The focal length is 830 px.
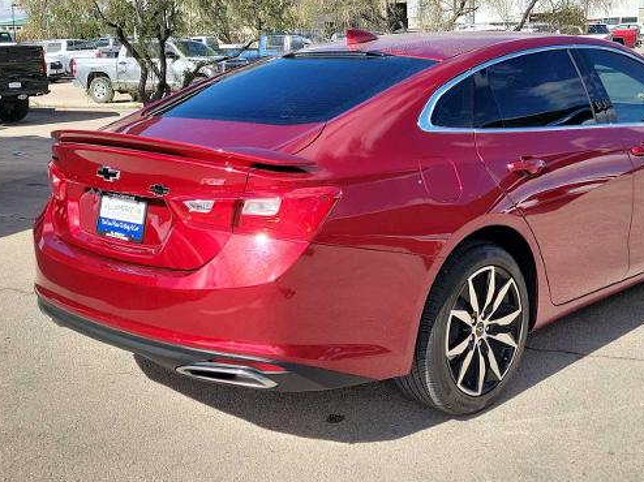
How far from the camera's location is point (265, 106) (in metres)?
3.65

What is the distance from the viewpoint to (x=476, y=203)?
346 cm

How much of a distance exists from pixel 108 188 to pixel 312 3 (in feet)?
77.8

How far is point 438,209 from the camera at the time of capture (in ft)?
10.9

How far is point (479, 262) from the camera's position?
3.54m

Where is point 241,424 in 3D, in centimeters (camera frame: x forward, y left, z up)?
(369, 35, -81)

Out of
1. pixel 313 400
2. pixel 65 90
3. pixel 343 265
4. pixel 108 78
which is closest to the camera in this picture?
pixel 343 265

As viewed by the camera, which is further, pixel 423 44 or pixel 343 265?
pixel 423 44

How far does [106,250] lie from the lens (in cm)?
346

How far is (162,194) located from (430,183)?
1.06 m

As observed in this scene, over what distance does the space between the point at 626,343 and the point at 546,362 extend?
55 centimetres

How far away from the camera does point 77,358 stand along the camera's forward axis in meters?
4.47

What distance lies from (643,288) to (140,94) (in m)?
17.3

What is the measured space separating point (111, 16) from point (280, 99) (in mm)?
16244

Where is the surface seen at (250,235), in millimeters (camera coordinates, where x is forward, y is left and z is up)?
(3017, 258, 22)

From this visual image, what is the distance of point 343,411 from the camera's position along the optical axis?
149 inches

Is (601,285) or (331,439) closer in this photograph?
(331,439)

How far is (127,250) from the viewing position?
11.1 ft

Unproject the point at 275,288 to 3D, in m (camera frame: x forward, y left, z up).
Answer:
(2.99, 0.17, -0.17)

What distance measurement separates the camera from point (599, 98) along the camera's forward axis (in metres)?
4.37

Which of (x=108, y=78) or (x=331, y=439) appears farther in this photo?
(x=108, y=78)

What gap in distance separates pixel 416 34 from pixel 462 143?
1238 millimetres

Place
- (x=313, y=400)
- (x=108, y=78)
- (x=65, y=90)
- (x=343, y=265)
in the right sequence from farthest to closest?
(x=65, y=90), (x=108, y=78), (x=313, y=400), (x=343, y=265)
